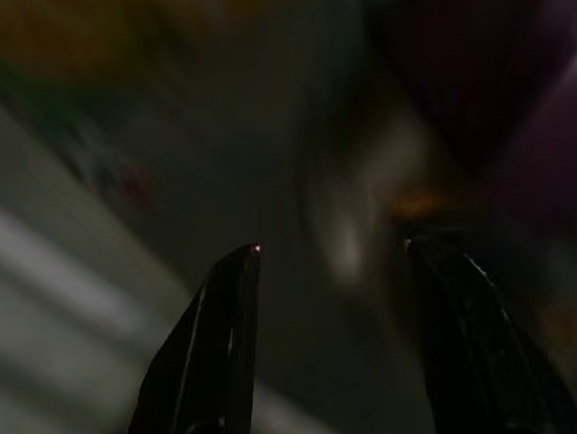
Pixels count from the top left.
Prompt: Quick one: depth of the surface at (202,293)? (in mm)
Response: About 92 millimeters from the camera.

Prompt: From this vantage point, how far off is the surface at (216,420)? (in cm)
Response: Estimated at 7.2 centimeters.

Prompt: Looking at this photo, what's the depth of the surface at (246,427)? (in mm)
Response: 83 millimeters.

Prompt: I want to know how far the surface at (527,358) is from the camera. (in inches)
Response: About 3.1 inches.

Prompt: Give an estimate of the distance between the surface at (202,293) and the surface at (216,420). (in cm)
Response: About 2.4 centimeters.

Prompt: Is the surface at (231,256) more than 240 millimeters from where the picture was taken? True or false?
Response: False

